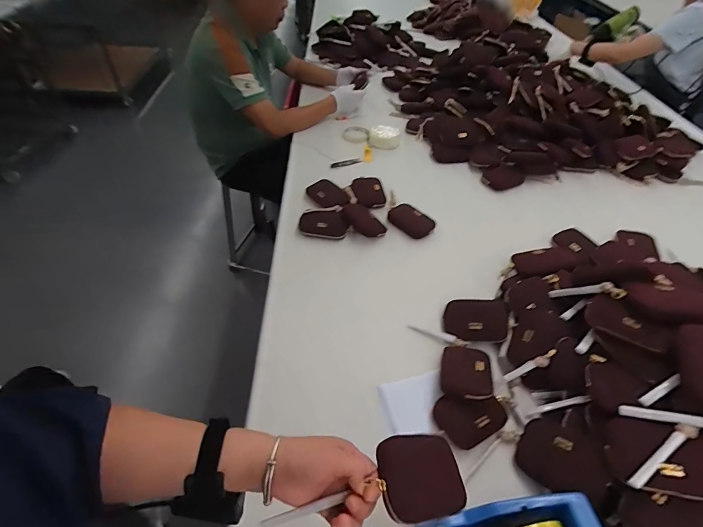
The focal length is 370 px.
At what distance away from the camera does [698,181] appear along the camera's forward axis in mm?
1152

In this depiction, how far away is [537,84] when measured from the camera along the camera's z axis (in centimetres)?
126.0

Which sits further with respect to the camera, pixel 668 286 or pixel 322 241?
pixel 322 241

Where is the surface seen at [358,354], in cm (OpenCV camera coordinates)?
(1.3, 16.7, 68.0)

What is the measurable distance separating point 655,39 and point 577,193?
112.5 cm

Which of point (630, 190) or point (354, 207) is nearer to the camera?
point (354, 207)

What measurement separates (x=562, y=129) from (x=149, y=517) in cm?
172.2

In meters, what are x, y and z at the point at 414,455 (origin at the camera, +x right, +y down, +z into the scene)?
(0.070, 0.214, 0.414)

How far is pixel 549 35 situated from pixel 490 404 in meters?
2.497

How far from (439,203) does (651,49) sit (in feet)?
4.814

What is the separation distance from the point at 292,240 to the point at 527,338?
1.777 ft

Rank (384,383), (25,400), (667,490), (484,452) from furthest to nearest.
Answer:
(384,383)
(484,452)
(667,490)
(25,400)

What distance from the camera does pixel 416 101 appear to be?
144.9cm

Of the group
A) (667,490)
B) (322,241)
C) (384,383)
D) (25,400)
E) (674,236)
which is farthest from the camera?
(674,236)

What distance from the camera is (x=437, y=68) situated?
1599 mm

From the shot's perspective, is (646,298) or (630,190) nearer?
(646,298)

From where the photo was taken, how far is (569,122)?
1182 millimetres

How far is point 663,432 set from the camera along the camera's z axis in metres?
0.473

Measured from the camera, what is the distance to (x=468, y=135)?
117.3 cm

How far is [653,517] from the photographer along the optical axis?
47.4 centimetres

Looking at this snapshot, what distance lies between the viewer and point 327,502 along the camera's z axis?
1.247ft

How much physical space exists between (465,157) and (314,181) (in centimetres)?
48.1

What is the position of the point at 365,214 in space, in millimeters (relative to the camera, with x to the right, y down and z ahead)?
(34, -122, 935)
